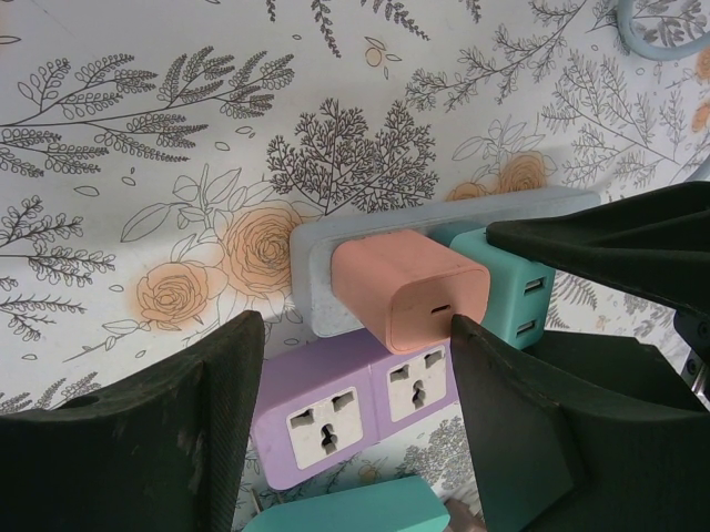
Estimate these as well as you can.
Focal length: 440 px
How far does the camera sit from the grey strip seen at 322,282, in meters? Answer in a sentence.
Relative to the camera, the grey strip seen at 322,282 sits at a depth of 0.170 m.

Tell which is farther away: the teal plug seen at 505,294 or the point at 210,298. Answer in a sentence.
Ranking the teal plug seen at 505,294 and the point at 210,298 by depth, the farther comes out as the point at 210,298.

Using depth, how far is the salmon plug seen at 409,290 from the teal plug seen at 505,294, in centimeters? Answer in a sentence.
The teal plug seen at 505,294 lies at a distance from the salmon plug seen at 409,290 of about 4.1 cm.

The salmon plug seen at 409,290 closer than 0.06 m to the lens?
no

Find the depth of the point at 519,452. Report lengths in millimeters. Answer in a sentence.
The range from the camera to the point at 519,452 is 82 mm.

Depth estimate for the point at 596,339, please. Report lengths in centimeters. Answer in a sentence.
The point at 596,339 sits 17.9 cm from the camera.

